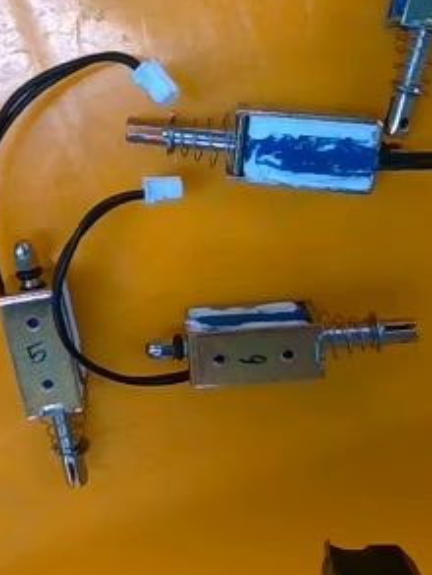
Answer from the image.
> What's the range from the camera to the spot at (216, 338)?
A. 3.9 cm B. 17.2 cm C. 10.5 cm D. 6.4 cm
B.
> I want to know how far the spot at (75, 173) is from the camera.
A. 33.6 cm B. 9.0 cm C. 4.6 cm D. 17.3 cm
D.
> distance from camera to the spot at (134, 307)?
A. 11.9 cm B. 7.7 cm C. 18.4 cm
C.
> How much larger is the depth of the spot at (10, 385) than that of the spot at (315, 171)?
2.8 cm
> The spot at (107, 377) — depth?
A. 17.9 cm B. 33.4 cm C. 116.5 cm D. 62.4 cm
A.
